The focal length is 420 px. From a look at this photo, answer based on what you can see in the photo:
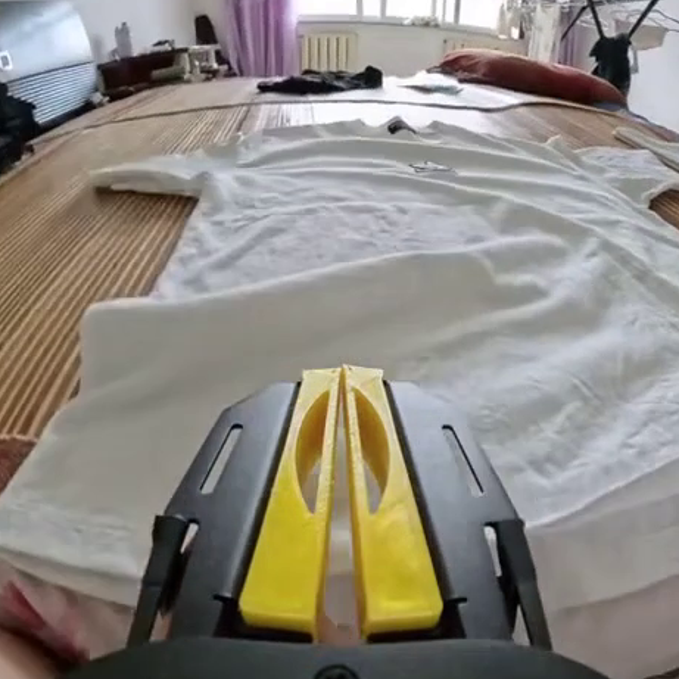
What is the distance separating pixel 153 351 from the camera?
0.918 ft

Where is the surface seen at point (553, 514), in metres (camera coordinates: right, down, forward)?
(0.118, 0.094, 0.198)

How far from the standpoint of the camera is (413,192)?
541 mm

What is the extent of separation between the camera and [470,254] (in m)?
0.404

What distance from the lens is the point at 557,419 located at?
9.67 inches

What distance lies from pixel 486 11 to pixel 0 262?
4794 millimetres

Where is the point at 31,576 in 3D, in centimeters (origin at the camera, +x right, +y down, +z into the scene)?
(-16.4, 12.3, 16.1)

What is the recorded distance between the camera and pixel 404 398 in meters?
0.110

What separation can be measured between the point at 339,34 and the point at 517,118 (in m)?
3.557

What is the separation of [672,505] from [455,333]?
7.63 inches

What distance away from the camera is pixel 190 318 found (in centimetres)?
30.2

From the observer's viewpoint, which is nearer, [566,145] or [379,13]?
[566,145]

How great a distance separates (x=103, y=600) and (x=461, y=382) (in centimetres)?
24.7

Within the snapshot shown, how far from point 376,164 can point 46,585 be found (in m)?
0.659

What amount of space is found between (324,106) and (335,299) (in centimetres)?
90.7

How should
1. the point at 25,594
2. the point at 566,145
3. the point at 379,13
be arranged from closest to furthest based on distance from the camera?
the point at 25,594
the point at 566,145
the point at 379,13

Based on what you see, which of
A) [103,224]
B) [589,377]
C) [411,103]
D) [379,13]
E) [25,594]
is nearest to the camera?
[25,594]

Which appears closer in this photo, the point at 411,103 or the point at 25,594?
the point at 25,594

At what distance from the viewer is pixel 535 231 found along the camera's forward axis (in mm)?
458

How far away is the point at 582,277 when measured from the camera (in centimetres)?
38.0

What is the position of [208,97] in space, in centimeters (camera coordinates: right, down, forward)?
(-45.1, -84.9, 128.4)

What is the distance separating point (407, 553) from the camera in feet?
0.229
